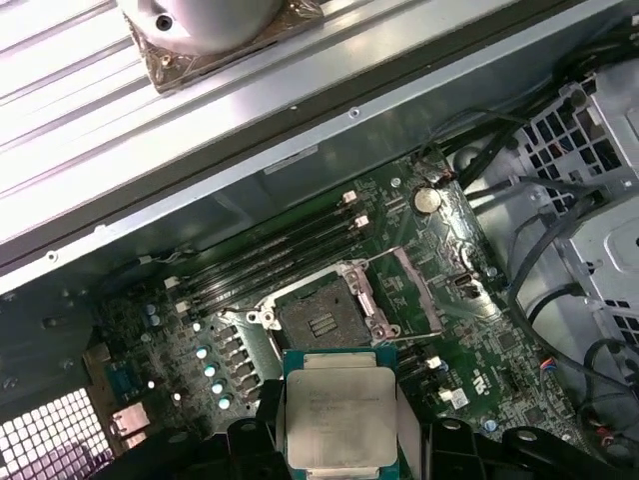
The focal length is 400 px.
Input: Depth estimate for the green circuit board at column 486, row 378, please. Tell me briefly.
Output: About 29.7 cm from the camera.
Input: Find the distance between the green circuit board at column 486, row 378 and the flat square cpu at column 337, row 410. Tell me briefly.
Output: I get 19.2 cm.
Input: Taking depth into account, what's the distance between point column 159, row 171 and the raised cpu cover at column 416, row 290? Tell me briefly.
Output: Somewhere around 21.0 cm.
